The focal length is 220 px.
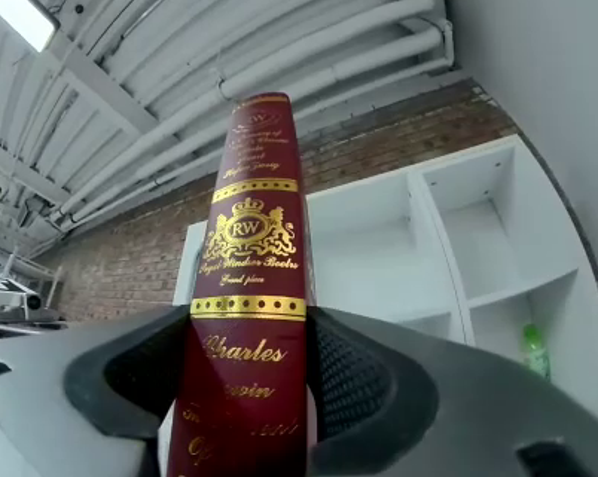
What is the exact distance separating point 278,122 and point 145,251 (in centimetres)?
161.2

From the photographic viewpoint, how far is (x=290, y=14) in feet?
2.744

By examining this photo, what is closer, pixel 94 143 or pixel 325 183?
pixel 325 183

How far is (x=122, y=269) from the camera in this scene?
4.445 feet

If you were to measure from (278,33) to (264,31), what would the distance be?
84 mm

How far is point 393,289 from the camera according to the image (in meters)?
0.662

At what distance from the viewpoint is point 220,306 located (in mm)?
81

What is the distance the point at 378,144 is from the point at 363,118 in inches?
8.68

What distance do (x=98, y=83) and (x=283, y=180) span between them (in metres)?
1.668

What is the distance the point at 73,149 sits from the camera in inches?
53.32

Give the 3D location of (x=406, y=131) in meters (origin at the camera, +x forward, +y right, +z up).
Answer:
(0.923, 0.505, 0.459)

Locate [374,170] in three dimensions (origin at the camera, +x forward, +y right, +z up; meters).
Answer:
(0.915, 0.322, 0.277)

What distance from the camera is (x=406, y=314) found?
0.420 metres

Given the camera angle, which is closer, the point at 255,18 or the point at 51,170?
the point at 255,18

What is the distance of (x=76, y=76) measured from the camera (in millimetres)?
672

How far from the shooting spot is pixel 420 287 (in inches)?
24.78
